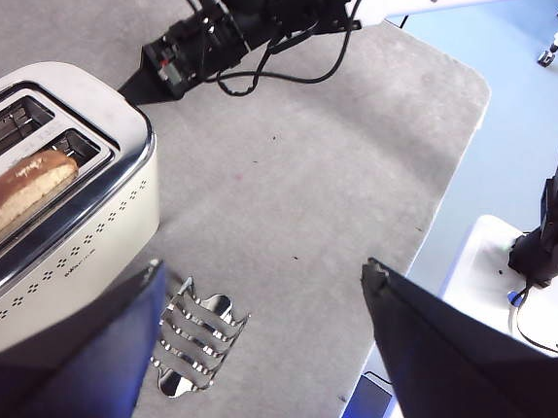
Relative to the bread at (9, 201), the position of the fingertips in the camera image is lower.
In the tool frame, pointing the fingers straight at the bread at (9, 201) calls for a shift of 7 inches to the left and 2 inches down.
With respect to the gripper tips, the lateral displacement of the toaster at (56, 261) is 6 inches to the left.
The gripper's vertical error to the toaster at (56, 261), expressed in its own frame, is 4 inches down.
